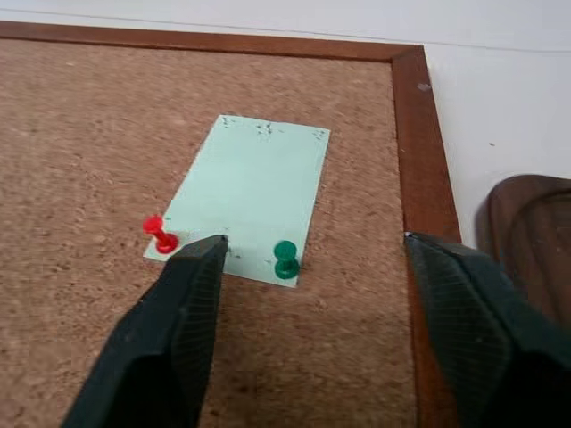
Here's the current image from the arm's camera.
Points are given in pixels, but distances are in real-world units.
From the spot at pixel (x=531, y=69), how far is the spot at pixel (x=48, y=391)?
26.9cm

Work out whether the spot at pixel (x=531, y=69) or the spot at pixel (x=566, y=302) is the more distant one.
The spot at pixel (x=531, y=69)

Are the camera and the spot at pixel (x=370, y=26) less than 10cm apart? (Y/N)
N

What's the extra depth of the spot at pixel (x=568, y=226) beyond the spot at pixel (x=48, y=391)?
3.3cm

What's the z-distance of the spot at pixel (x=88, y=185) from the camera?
13.2cm

